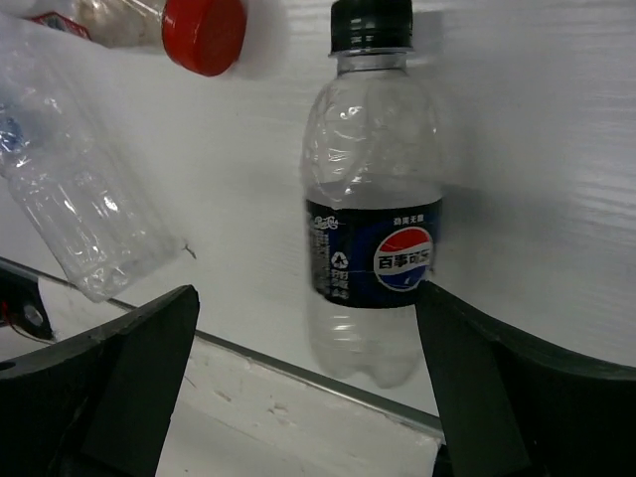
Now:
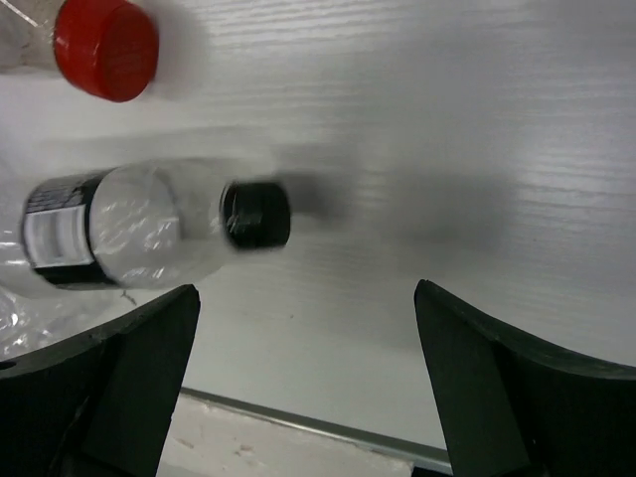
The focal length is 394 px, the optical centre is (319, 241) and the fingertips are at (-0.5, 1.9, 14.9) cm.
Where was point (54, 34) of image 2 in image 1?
[163, 14]
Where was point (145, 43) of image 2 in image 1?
[235, 25]
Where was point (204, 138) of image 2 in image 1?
[274, 115]
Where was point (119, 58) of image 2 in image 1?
[213, 37]
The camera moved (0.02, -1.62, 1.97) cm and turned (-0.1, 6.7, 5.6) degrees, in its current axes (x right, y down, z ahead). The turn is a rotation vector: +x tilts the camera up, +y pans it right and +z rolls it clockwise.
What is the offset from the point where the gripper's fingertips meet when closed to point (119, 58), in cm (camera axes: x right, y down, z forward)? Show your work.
In image 1: (213, 37)
Lens distortion: small
Without the rotation = (213, 37) rotated by (0.1, -6.7, -5.6) degrees = (141, 41)
Parallax in x = 141 - 119 = 22 px
Pixels from centre = 141 - 319 = -178 px
Depth = (focal length × move right - pixels from centre × move ahead) / parallax = (394 × 0.02 - (-178) × 1.97) / 22 = (7.88 - (-350.66)) / 22 = 358.54 / 22 = 16.3 cm
Right of the camera ≈ -8.4 cm
Down from the camera ≈ -7.7 cm
Offset = (right, down, depth) - fingertips = (-8.4, -7.7, 16.3) - (-0.5, 1.9, 14.9) = (-7.9, -9.6, 1.4) cm
Between the fingers? no
